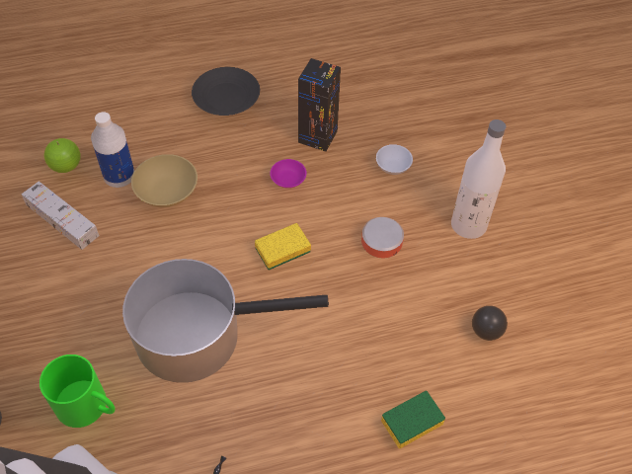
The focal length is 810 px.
Going straight from the plate located at (x=225, y=91) to the bowl located at (x=164, y=180) covers 0.29 m.
Out of the sponge located at (x=282, y=246) and the plate located at (x=225, y=91), closest to the camera is the sponge.
Looking at the can located at (x=382, y=237) and the point at (x=48, y=459), the camera sits closer to the point at (x=48, y=459).
